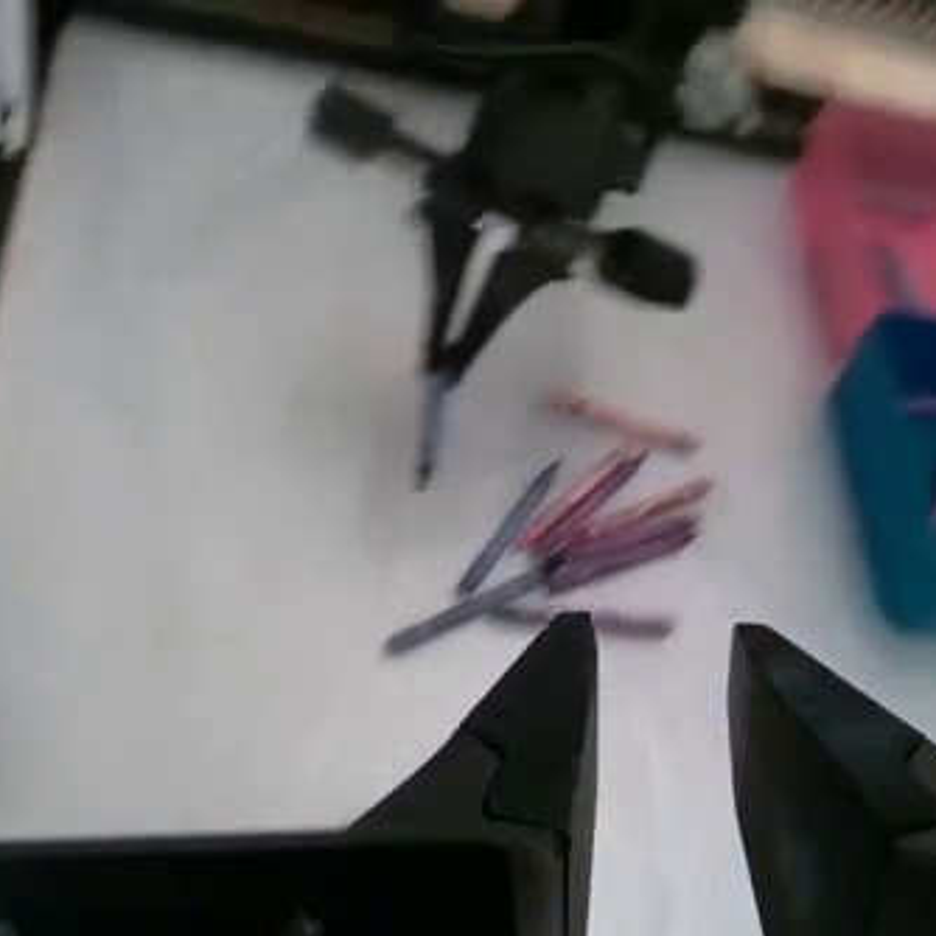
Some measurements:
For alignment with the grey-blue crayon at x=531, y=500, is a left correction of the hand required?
Yes.

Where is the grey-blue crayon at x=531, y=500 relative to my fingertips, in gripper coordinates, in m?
Left by 0.037 m / down by 0.106 m / forward by 0.347 m.

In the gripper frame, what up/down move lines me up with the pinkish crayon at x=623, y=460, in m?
Down by 0.097 m.

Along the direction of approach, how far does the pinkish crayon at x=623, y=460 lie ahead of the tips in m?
Around 0.383 m.

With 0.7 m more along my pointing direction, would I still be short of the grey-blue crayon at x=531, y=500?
No.

